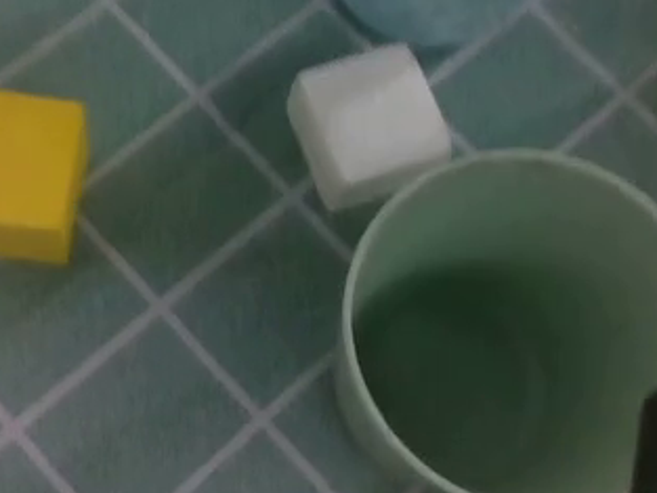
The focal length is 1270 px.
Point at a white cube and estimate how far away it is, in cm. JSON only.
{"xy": [366, 126], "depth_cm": 33.4}
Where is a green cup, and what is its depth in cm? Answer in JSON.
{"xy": [527, 324], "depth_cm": 33.7}
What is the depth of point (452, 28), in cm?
37.1
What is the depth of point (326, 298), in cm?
35.0
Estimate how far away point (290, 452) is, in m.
0.33
